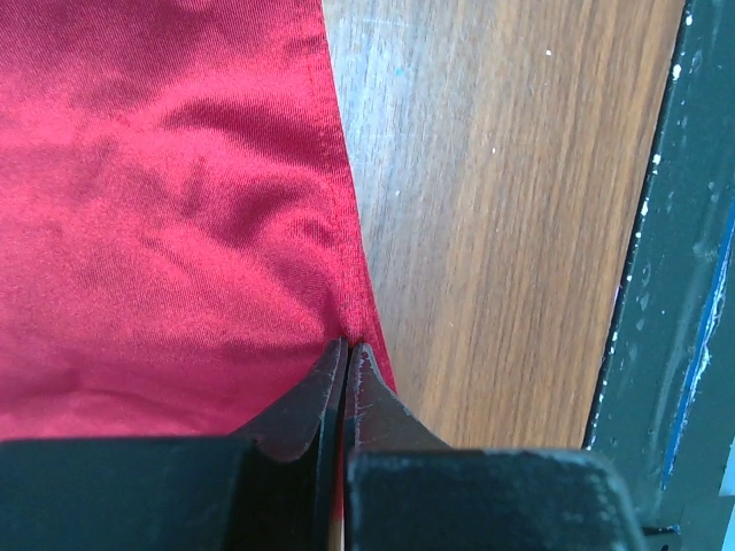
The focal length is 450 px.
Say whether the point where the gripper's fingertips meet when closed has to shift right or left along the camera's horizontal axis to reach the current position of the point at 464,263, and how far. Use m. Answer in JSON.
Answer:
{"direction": "right", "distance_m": 0.048}

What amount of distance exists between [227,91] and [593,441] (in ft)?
0.809

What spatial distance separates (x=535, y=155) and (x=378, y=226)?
8.1 centimetres

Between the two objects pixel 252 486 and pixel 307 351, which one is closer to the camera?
pixel 252 486

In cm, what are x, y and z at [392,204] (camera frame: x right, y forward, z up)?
(0.7, 18.5, 3.1)

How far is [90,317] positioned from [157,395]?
35 millimetres

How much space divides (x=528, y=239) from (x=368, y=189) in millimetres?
81

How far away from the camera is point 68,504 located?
30 millimetres

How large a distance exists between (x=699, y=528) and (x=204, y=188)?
0.349 meters

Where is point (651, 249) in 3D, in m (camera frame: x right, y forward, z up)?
(0.144, 0.231, 0.015)

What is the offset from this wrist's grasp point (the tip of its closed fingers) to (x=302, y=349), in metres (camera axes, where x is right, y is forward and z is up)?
(-0.017, 0.010, 0.000)

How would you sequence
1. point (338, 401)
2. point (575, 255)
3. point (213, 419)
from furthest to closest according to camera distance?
1. point (575, 255)
2. point (213, 419)
3. point (338, 401)

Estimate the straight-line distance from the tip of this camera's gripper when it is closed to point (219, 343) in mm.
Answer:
47

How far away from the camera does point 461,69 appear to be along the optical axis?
18.2 centimetres

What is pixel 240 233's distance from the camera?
152mm

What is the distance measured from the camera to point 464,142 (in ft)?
0.621

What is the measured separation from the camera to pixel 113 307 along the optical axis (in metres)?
0.150

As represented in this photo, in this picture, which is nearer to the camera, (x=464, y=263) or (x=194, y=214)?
(x=194, y=214)

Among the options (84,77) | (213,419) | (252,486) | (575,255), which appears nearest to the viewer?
(252,486)

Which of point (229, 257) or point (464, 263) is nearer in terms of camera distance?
point (229, 257)

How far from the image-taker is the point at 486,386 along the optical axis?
0.217 metres

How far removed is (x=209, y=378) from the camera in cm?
15.8

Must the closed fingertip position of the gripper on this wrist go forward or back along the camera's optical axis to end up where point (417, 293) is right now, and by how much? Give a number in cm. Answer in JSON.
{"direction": "forward", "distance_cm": 4.8}

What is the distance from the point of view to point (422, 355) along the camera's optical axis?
20.2 centimetres

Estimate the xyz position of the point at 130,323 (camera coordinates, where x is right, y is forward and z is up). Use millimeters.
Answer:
(-83, 151, -15)

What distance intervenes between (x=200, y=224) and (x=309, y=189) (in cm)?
3.8

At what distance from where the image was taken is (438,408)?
0.211 metres
